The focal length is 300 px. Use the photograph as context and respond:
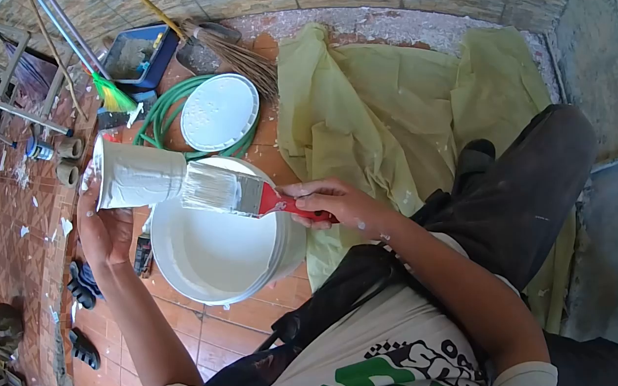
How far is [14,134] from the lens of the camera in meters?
1.45

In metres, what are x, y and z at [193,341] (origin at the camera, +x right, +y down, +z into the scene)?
(-0.390, 0.518, 0.902)

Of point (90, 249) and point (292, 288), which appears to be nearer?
point (90, 249)

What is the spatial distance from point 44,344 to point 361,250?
5.501 feet

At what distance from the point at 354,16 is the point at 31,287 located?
2.09 m

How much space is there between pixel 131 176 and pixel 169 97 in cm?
96.8

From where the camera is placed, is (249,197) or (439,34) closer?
(249,197)

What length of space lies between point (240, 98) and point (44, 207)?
1.24m

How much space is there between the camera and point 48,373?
92.5 cm

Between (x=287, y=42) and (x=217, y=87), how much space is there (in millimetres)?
316

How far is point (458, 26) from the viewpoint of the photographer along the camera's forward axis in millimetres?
968

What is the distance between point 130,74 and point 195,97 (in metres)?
0.54

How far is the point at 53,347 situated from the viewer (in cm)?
93.8

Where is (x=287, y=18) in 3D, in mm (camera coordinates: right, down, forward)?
(-57, -725, 1097)

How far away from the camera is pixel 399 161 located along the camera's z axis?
2.872 ft

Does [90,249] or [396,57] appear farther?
[396,57]

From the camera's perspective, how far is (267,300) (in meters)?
0.88

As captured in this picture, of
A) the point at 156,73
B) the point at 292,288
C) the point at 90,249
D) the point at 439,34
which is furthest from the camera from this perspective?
the point at 156,73

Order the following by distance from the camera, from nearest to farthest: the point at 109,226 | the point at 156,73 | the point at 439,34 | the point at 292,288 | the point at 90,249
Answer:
the point at 90,249, the point at 109,226, the point at 292,288, the point at 439,34, the point at 156,73

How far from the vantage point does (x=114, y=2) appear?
3.089 ft

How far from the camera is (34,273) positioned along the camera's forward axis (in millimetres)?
1090

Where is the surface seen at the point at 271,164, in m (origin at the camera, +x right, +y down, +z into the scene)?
(-0.124, -0.095, 0.988)

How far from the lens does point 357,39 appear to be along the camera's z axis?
1020 mm
